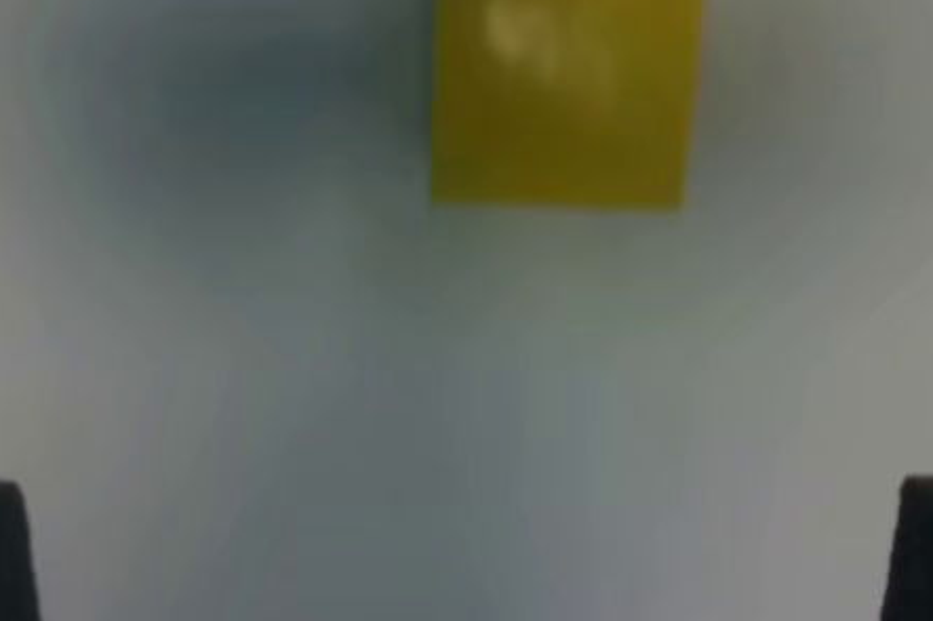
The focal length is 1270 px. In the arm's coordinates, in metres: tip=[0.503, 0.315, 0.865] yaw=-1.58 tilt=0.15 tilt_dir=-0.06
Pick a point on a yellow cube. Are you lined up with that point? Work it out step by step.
Yellow cube: pixel (567, 74)
Where the gripper would land: (453, 211)
Offset right in the image: about 0.017 m
Offset up in the image: about 0.032 m
Image right, in the arm's axes = (cos(yaw), sin(yaw)) = (cos(-1.58), sin(-1.58)) = (-0.009, -1.000)
Image up, in the arm's axes = (-sin(yaw), cos(yaw)) = (1.000, -0.009)
Move = offset right * image right + offset up * image up = 0.017 * (-0.009, -1.000) + 0.032 * (1.000, -0.009) = (0.032, -0.017) m
Goal = tip + move = (0.503, 0.315) + (0.032, -0.017) = (0.535, 0.298) m
Distance to move = sqrt(0.032^2 + (-0.017)^2) = 0.036 m
Lined up (within 0.02 m)? 0.036 >= 0.02, so no
